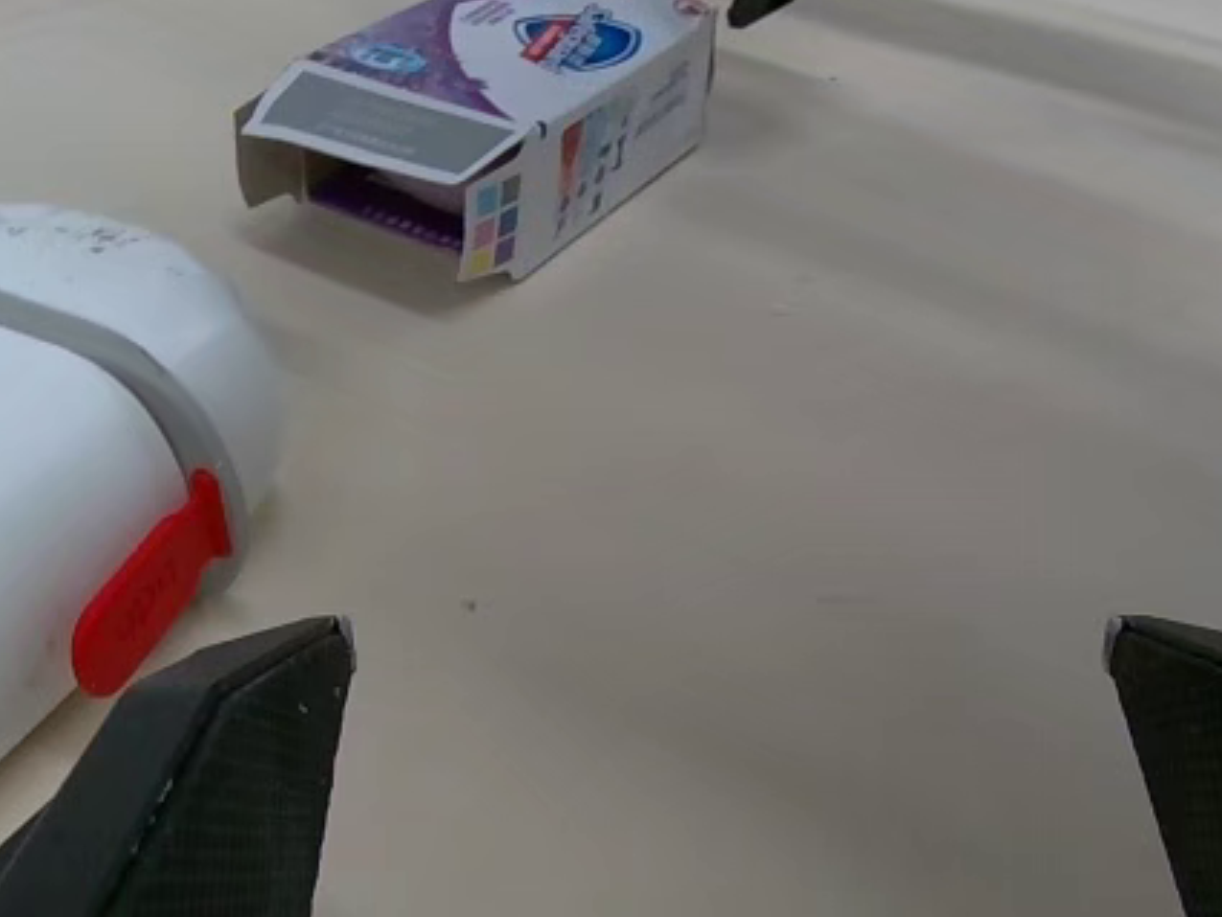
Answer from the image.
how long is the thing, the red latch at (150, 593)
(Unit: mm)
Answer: I'd guess 31 millimetres.
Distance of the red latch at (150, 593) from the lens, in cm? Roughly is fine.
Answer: Approximately 14 centimetres.
